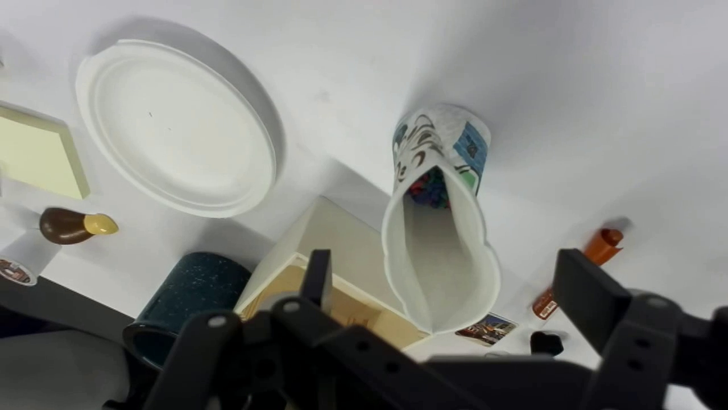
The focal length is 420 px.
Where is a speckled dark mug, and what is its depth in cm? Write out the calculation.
Position in the image: (206, 281)
Edge pixels: (144, 362), (226, 258)
Apparent size = sqrt((226 - 144)**2 + (362 - 258)**2) = 132 px
Physical size ~ 12.6 cm
Distance = focal length * physical size / apparent size = 420 * 12.6 / 132 = 40.1 cm
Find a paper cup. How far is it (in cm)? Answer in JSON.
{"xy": [26, 255], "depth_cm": 43.9}
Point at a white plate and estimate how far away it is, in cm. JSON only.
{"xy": [175, 126], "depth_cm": 32.7}
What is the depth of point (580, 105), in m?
0.25
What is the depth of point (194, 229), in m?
0.41
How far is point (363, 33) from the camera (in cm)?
24.7
